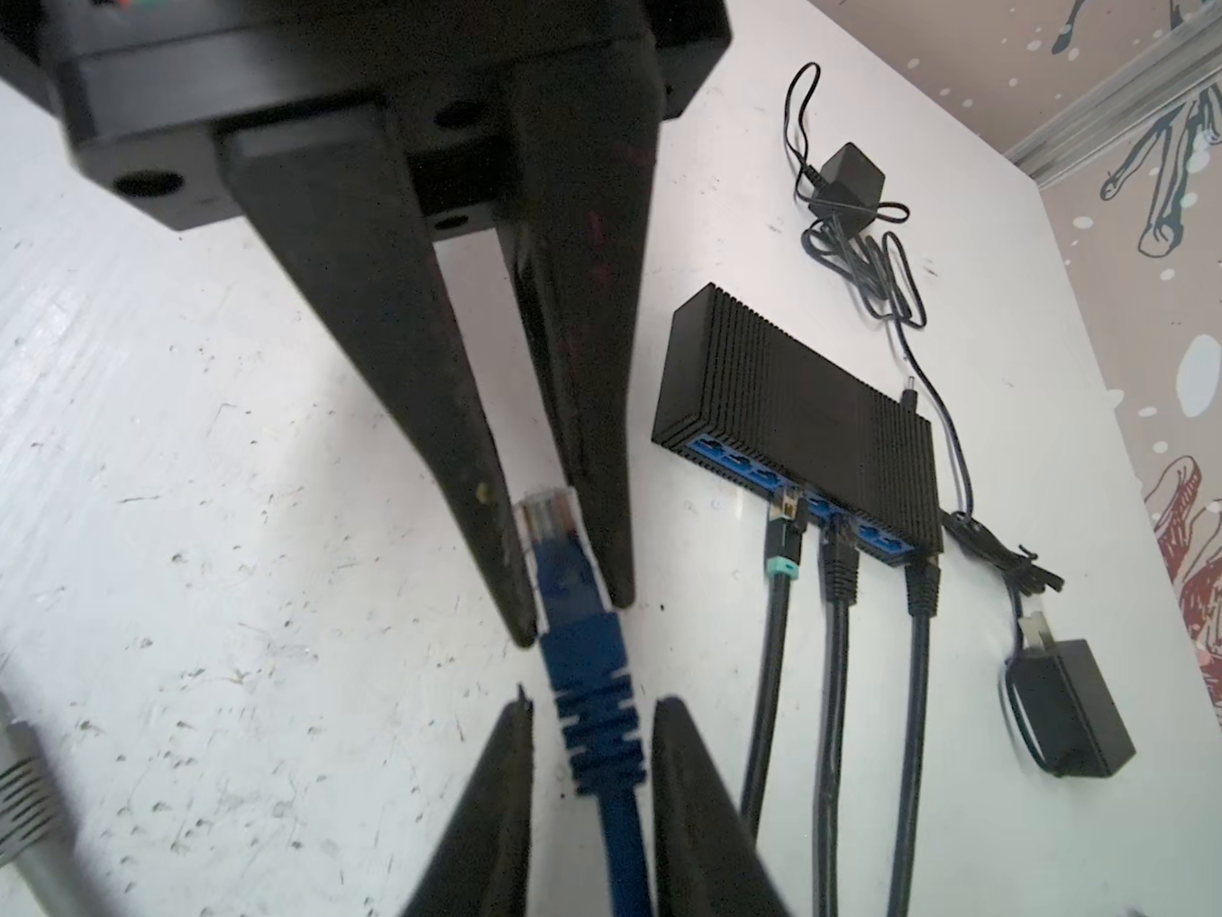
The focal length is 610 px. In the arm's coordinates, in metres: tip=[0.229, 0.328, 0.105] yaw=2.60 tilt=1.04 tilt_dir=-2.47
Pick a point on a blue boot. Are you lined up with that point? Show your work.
Blue boot: pixel (598, 728)
Going straight down, the gripper lands at: (586, 727)
Gap right in the image ≈ -0.001 m
Gap up in the image ≈ -0.001 m
Image right, in the arm's axes = (cos(yaw), sin(yaw)) = (cos(2.60), sin(2.60)) = (-0.857, 0.516)
Image up, in the arm's axes = (-sin(yaw), cos(yaw)) = (-0.516, -0.857)
Move = gap right × image right + gap up × image up = -0.001 × (-0.857, 0.516) + (-0.001) × (-0.516, -0.857) = (0.001, 0.000) m
Target = tip + move = (0.229, 0.328) + (0.001, 0.000) = (0.230, 0.328) m
Distance to move = √(0.001² + 0.000²) = 0.001 m
Lined up (within 0.02 m)? 0.001 < 0.02, so yes
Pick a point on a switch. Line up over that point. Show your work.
Switch: pixel (798, 418)
Going straight down, the gripper lands at: (586, 727)
Gap right in the image ≈ 0.145 m
Gap up in the image ≈ 0.105 m
Image right, in the arm's axes = (cos(yaw), sin(yaw)) = (cos(2.60), sin(2.60)) = (-0.857, 0.516)
Image up, in the arm's axes = (-sin(yaw), cos(yaw)) = (-0.516, -0.857)
Move = gap right × image right + gap up × image up = 0.145 × (-0.857, 0.516) + 0.105 × (-0.516, -0.857) = (-0.178, -0.015) m
Target = tip + move = (0.229, 0.328) + (-0.178, -0.015) = (0.051, 0.313) m
Distance to move = √((-0.178)² + (-0.015)²) = 0.179 m
Lined up already (within 0.02 m)? 0.179 ≥ 0.02, so no
